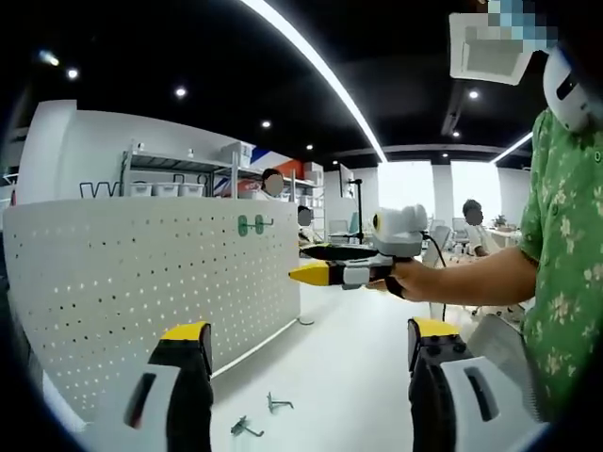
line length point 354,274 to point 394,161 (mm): 6199
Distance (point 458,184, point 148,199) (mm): 6343
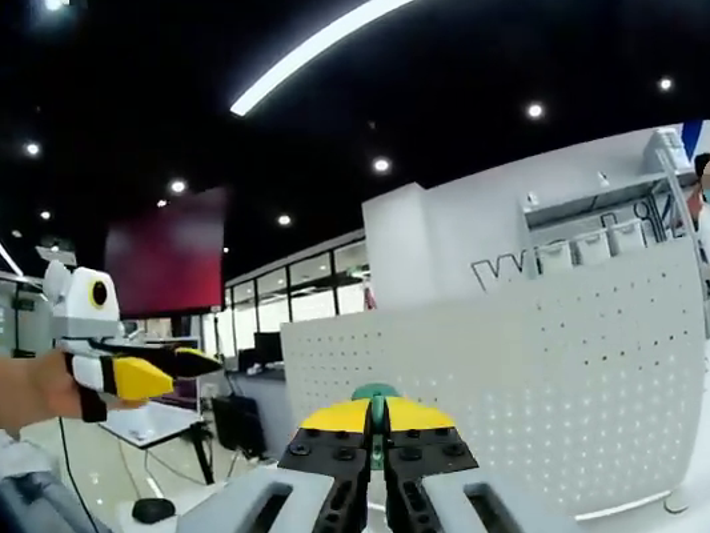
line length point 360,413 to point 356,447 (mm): 21
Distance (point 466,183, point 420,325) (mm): 2824
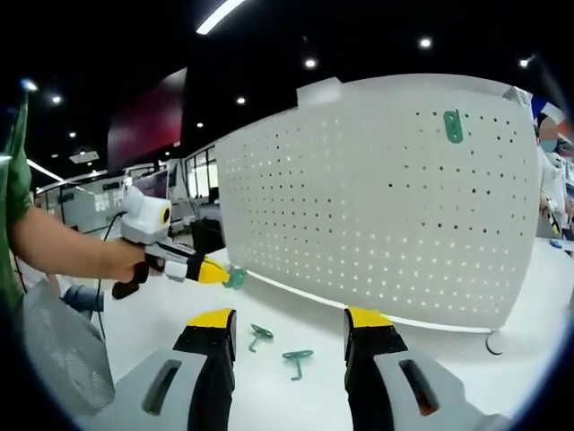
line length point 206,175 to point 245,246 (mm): 6108
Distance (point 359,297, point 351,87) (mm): 3043
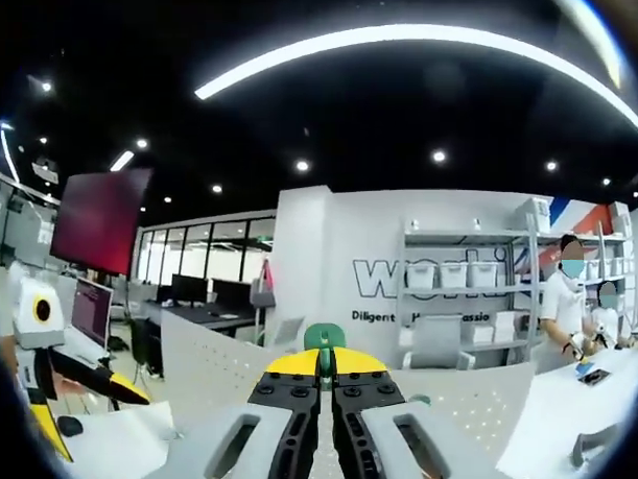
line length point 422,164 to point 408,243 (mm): 1125
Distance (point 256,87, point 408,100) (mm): 1565
